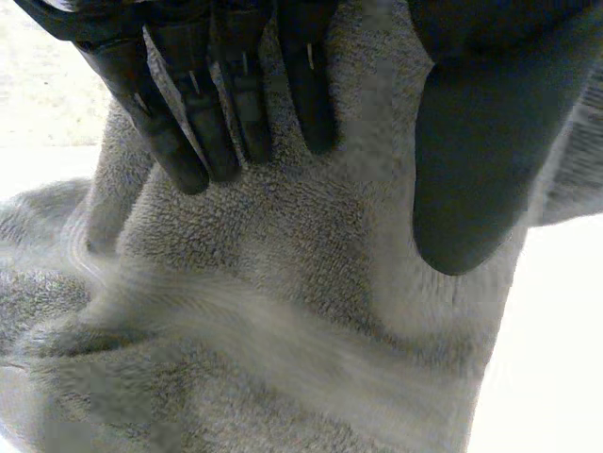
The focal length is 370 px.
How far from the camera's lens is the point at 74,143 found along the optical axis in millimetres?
551

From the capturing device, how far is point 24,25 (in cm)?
47.2

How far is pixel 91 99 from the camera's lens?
21.20 inches

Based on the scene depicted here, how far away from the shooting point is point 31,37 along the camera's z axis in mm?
480

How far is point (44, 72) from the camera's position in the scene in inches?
19.71

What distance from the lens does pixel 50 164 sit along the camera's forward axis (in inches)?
19.57

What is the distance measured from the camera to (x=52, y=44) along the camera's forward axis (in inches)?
19.39
